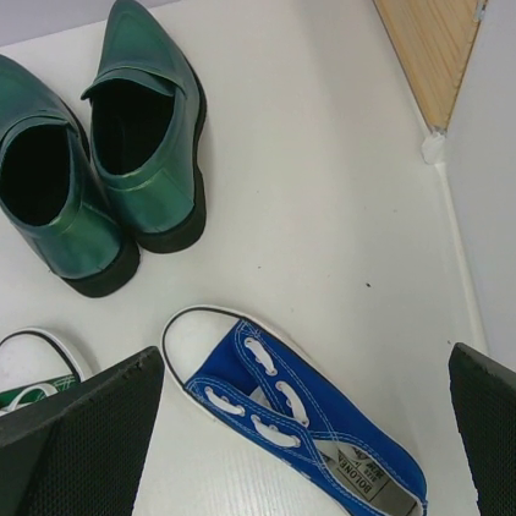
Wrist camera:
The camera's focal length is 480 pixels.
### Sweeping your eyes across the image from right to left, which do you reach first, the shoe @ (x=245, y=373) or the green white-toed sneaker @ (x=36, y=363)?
The shoe

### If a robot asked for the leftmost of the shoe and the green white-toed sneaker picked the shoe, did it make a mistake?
Yes

